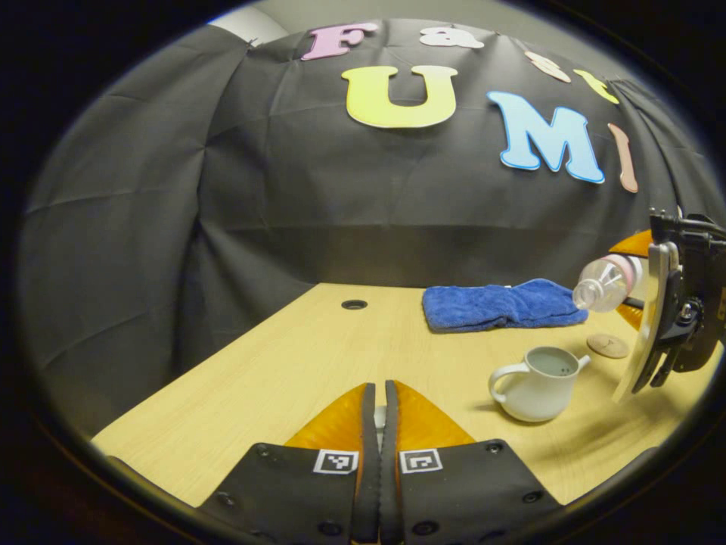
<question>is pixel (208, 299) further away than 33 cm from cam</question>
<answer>Yes</answer>
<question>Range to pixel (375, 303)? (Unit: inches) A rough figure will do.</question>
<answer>21 in</answer>
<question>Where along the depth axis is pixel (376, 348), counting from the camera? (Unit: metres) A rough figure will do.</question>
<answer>0.34 m</answer>
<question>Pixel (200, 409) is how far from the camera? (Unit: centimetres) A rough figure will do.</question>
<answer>18 cm</answer>
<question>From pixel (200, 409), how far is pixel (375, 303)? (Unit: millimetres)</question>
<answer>431 mm</answer>
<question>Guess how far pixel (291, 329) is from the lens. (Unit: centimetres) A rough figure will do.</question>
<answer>41 cm</answer>
